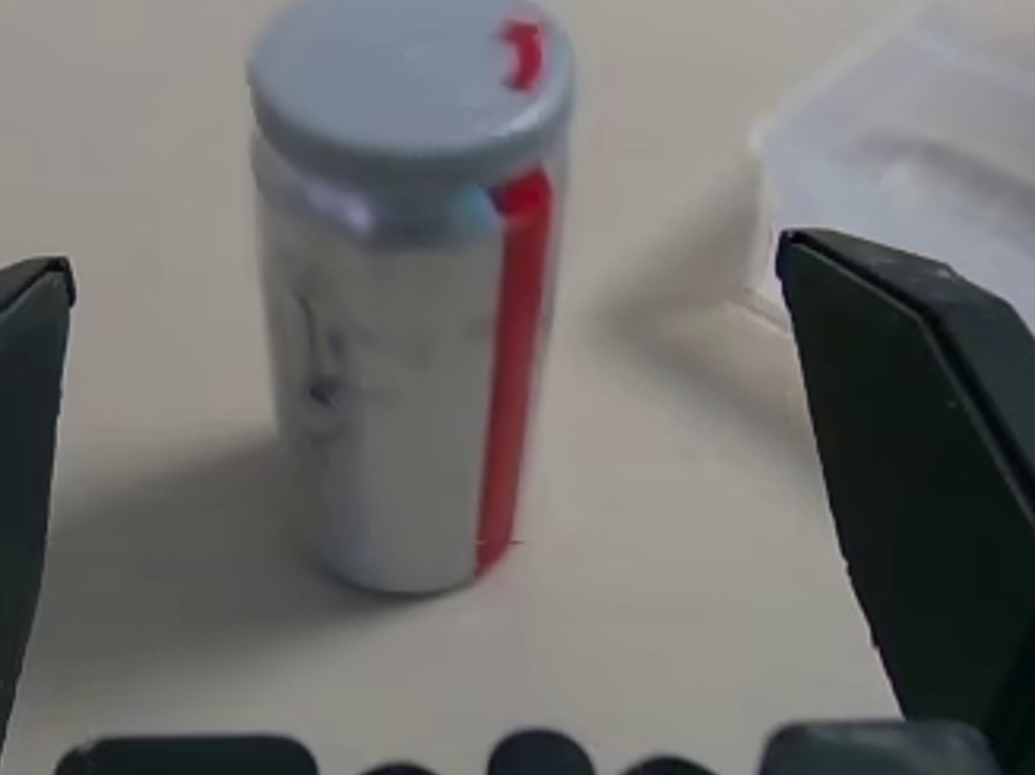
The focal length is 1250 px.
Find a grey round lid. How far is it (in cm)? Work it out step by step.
Location: (394, 77)
Opposite edges: (251, 79), (571, 79)
Size in pixels = 571 - 251 = 320 px
Physical size: about 4.6 cm
Distance from the camera = focal length * physical size / size in pixels = 1250 * 4.6 / 320 = 18.0 cm
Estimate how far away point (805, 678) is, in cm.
22.7
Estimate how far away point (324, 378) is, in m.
0.204
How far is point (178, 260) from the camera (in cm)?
30.4
